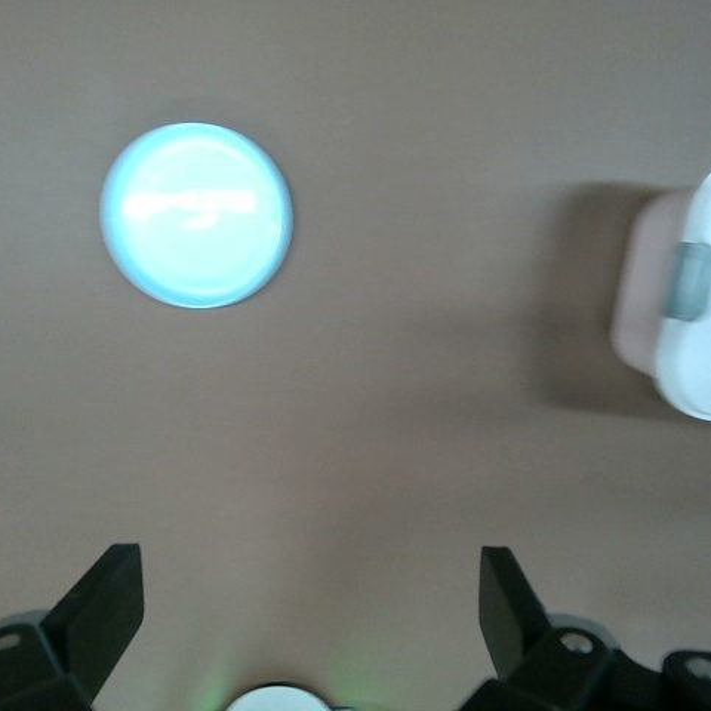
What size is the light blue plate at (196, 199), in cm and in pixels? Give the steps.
Actual size ≈ 19.4 cm
Opposite edges: (101, 215), (291, 215)
Apparent size = 291 - 101 = 190 px
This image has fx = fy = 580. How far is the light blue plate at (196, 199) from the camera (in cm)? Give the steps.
Distance from the camera = focal length * actual size / apparent size = 580 * 19.4 / 190 = 59.2 cm
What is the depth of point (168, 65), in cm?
57.3
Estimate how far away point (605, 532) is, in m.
0.696
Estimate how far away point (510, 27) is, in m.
0.582
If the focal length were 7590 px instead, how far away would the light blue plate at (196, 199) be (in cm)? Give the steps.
Distance from the camera = focal length * actual size / apparent size = 7590 * 19.4 / 190 = 775.0 cm
